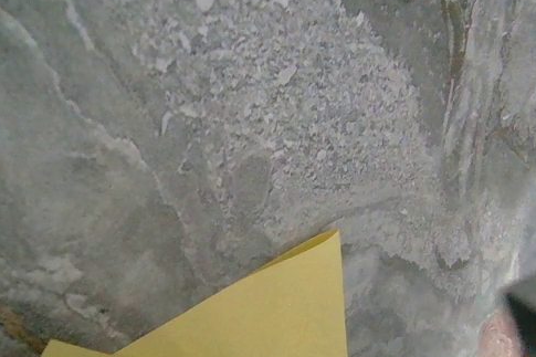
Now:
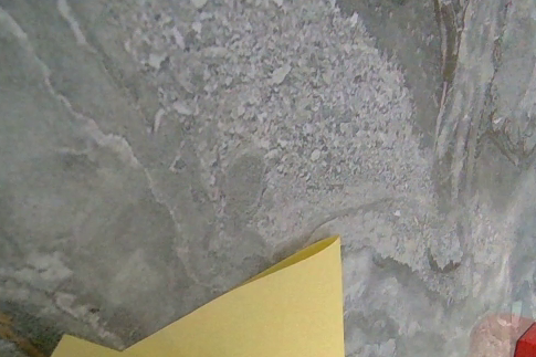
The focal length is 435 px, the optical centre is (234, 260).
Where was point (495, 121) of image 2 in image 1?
[504, 117]
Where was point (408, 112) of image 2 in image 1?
[415, 110]
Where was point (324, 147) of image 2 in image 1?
[330, 147]
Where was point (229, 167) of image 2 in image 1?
[235, 168]
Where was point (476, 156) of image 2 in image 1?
[485, 153]
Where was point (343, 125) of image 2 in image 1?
[349, 124]
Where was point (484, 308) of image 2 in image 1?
[493, 306]
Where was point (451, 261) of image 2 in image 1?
[459, 259]
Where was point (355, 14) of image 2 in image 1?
[360, 14]
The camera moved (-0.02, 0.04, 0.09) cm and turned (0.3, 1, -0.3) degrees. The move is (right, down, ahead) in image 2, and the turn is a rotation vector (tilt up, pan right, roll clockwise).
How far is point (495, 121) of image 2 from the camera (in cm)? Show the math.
Match in image 1: (504, 117)
Lens distortion: small
Without the rotation = (504, 117) rotated by (-0.3, -1, 0.3) degrees = (494, 122)
Parallax in x = 494 - 495 = -1 px, too small to triangulate
Estimated depth: about 18.5 cm
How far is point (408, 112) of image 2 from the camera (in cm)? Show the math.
Match in image 1: (415, 110)
Lens distortion: small
Without the rotation = (415, 110) rotated by (-0.3, -1, 0.3) degrees = (407, 115)
Parallax in y = 115 - 112 = 3 px, too small to triangulate
Estimated depth: about 12.7 cm
